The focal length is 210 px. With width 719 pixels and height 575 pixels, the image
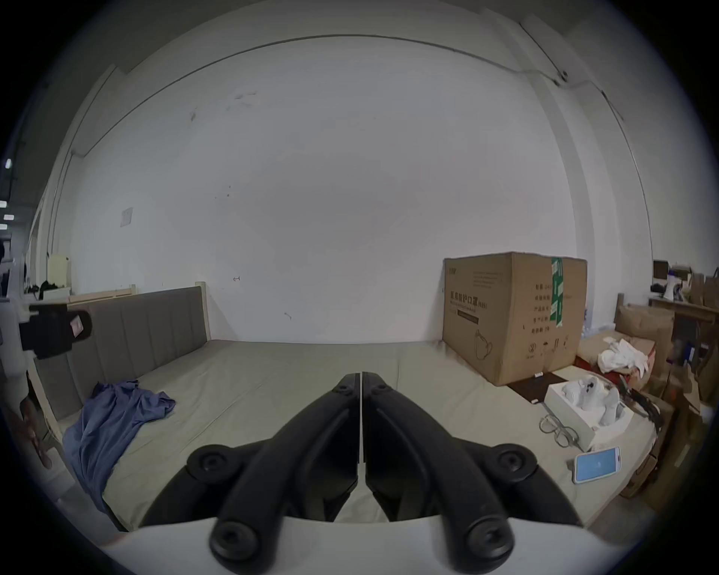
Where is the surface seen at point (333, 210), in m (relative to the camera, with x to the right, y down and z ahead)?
(-0.147, -0.440, 1.161)

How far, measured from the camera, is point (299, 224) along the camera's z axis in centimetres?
116.3

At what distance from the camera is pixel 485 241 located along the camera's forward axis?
1186 millimetres

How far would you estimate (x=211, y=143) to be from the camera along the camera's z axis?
1.089 meters

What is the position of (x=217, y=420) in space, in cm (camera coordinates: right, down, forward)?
(-41.7, 39.0, 45.0)

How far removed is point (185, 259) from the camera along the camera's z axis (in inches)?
45.51

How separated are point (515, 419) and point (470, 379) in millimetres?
289

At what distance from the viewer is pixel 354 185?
3.774 feet

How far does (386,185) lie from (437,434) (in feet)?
4.203

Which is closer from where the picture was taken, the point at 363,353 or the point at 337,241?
the point at 363,353

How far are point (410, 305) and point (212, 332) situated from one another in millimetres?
1311

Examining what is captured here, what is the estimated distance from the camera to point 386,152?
1134mm

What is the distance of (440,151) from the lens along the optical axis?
1.134 m

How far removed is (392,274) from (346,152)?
0.804 meters

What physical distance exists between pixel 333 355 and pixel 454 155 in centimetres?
143.4

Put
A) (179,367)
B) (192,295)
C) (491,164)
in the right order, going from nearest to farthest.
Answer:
(179,367) → (192,295) → (491,164)

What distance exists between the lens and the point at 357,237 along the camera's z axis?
3.863 feet

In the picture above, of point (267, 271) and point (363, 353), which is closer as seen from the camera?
point (363, 353)

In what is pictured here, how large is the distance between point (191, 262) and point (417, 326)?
1.552m

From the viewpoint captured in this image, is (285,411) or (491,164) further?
(491,164)

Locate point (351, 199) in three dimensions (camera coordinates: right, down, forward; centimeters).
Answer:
(-4.5, -51.0, 115.8)

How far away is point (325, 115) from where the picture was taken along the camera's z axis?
1.101 meters

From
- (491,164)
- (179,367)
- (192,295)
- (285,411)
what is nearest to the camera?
(285,411)
